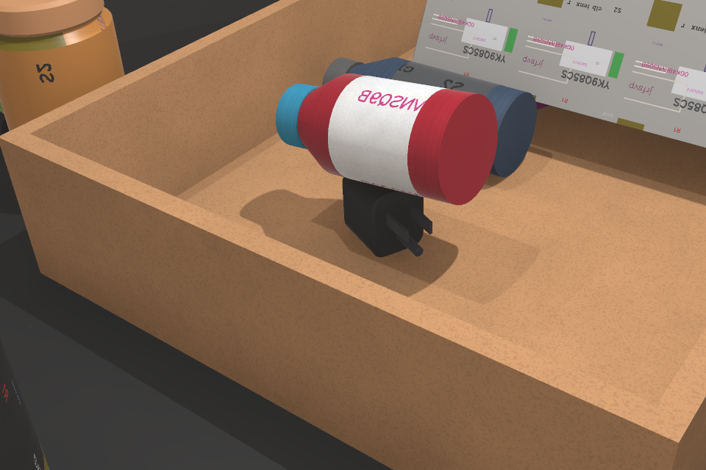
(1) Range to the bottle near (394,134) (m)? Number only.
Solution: 0.363
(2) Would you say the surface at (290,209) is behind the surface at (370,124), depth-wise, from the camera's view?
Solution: yes
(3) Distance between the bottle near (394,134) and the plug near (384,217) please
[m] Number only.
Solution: 0.054
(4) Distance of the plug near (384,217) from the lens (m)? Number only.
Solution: 0.406
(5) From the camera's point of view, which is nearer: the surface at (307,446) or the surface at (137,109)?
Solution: surface at (307,446)
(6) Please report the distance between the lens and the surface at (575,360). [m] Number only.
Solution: 0.358
